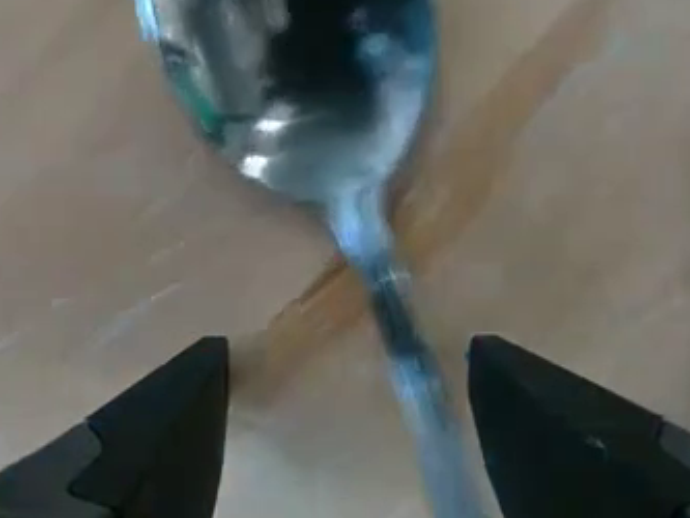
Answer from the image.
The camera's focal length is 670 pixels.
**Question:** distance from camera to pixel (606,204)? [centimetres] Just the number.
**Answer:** 11.2

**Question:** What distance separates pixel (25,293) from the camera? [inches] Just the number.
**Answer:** 4.0

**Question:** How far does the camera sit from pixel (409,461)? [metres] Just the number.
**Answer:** 0.115

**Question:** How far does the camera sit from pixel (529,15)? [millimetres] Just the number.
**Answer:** 104

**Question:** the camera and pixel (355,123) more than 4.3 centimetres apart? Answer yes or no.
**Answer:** Yes

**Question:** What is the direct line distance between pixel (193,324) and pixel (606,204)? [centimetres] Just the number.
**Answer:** 6.9

